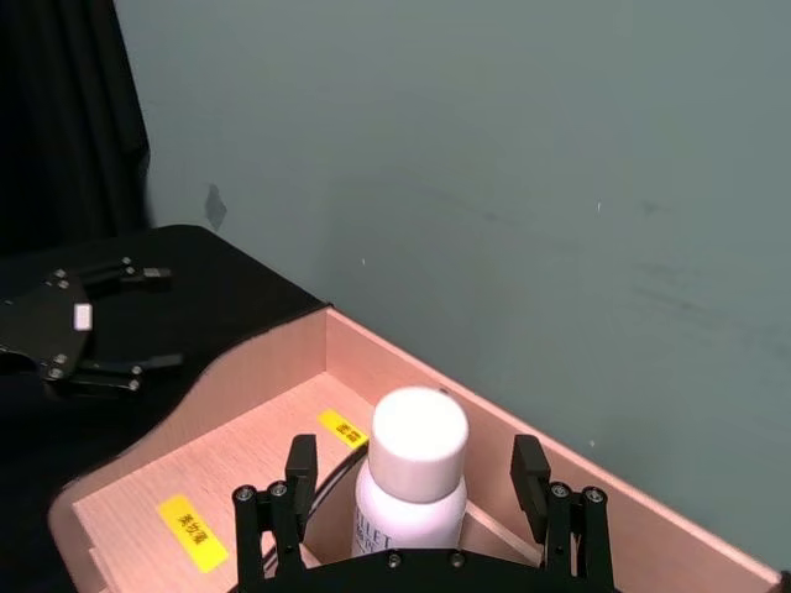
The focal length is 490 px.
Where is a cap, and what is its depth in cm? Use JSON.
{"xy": [418, 426], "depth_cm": 17.1}
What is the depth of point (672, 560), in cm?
21.1
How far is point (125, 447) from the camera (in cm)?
26.7
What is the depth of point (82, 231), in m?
0.88
